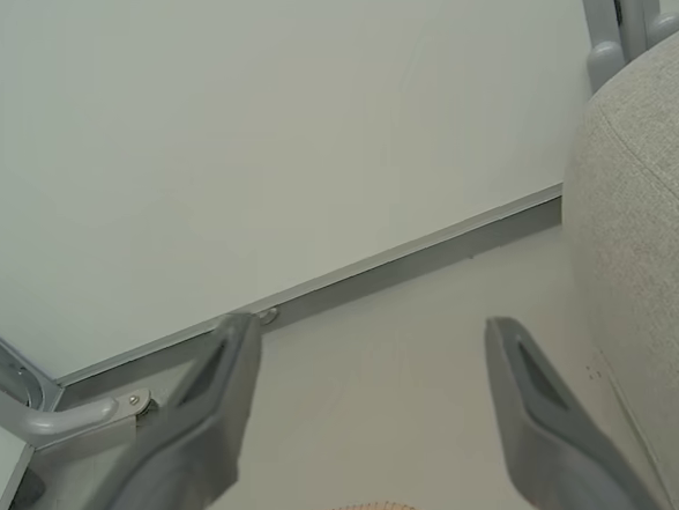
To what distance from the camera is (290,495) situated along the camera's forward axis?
66.7 centimetres

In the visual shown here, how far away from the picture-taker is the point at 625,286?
0.331 meters

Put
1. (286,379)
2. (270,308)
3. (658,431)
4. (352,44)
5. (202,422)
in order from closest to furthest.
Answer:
1. (202,422)
2. (658,431)
3. (352,44)
4. (286,379)
5. (270,308)

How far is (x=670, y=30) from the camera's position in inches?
24.64

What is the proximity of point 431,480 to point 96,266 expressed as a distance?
21.58 inches

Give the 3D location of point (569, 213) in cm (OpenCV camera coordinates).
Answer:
(17.8, -3.2, 43.8)

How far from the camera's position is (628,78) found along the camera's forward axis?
1.273ft

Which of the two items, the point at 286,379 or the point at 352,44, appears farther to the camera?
the point at 286,379

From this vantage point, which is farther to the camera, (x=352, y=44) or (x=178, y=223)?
(x=178, y=223)

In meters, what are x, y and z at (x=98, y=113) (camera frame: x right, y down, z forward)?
(-0.286, -0.167, 0.684)

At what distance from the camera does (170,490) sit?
2.89 inches

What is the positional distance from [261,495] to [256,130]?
44.8 cm

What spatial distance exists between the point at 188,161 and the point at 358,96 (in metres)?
0.227

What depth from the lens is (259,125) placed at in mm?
695

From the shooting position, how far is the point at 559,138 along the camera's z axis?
705mm

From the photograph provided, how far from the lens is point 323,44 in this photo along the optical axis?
0.642 meters

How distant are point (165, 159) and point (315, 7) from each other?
0.856ft

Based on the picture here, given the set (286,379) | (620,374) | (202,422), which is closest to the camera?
(202,422)

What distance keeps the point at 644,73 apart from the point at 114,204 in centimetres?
63.1

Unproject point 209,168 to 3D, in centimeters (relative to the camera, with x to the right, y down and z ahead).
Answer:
(-16.5, -10.9, 72.8)

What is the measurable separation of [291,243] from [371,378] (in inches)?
8.53

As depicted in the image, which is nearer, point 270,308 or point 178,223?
point 178,223

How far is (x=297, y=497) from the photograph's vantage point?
2.165ft
